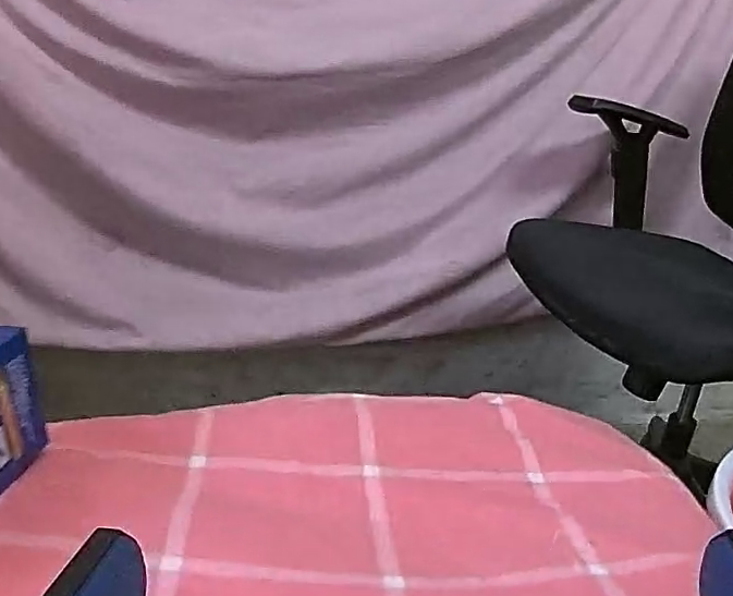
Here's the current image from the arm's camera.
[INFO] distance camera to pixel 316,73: 1043 mm
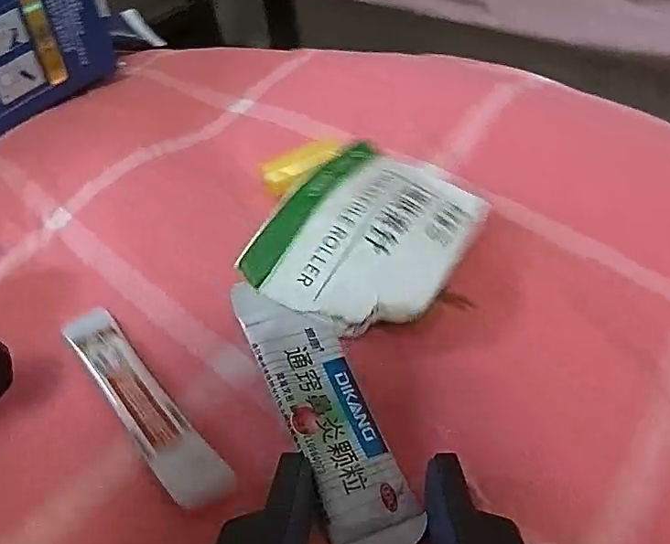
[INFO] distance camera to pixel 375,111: 236 mm
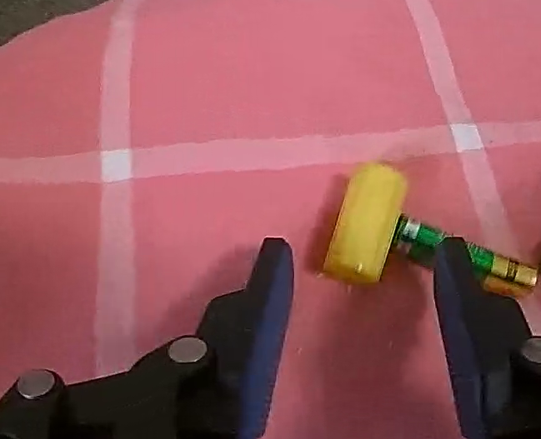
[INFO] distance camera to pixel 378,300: 129 mm
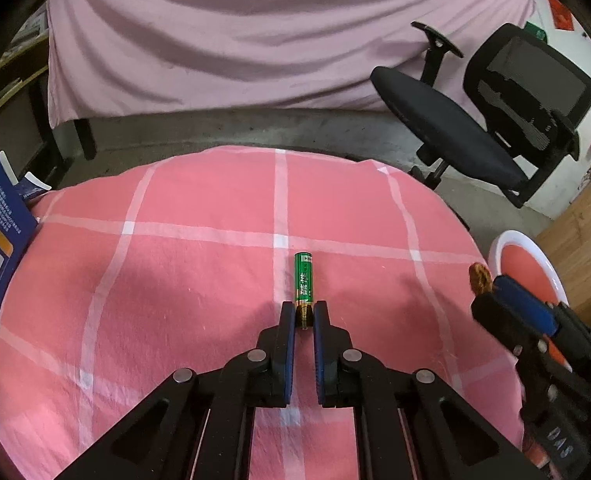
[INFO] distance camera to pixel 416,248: 176 mm
